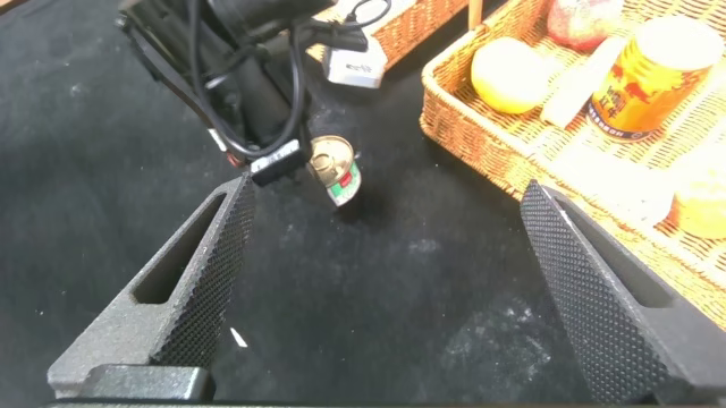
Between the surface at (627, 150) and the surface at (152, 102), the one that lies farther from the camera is the surface at (152, 102).
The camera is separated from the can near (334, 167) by 32.3 cm.
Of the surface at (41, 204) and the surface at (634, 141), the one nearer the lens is the surface at (634, 141).
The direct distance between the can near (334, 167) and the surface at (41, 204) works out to 34.9 cm.
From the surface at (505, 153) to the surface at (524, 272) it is 10.4 cm.
